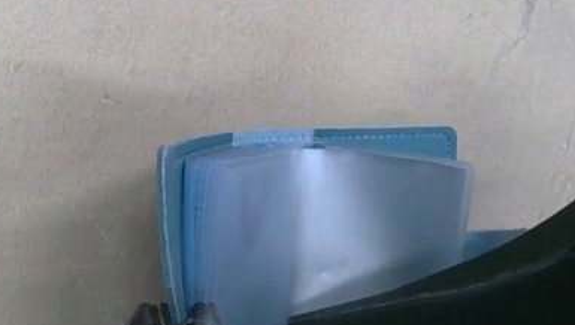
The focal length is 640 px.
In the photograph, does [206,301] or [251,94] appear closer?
[206,301]

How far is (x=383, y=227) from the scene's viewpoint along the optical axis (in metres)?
0.206

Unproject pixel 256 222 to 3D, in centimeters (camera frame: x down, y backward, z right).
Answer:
(1.6, -17.3, -0.9)

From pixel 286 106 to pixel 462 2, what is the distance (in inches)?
3.60

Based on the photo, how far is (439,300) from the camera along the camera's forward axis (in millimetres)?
176

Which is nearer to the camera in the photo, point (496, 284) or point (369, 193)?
point (496, 284)

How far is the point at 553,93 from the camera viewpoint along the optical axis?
11.61 inches

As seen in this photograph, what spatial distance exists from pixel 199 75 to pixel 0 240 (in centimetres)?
7.6

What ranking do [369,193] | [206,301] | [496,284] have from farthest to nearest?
[369,193] → [496,284] → [206,301]

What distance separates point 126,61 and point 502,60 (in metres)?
0.162

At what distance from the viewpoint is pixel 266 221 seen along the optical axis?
178 mm

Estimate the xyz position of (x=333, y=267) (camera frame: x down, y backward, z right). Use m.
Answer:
(0.033, -0.199, 0.014)

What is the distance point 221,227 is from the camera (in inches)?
6.13

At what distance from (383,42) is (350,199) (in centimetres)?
6.8

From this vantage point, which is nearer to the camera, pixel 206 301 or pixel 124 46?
pixel 206 301

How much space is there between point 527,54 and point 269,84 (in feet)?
0.425

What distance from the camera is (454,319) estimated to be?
178 millimetres

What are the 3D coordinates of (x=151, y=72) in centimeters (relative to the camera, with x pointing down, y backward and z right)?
(-2.6, -18.8, -4.0)

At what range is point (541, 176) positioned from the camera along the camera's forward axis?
0.293 meters

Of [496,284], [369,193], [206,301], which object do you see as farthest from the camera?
[369,193]

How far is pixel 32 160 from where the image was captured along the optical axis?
16.9 centimetres

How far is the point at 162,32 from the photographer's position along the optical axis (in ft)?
0.622

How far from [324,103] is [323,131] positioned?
0.082ft
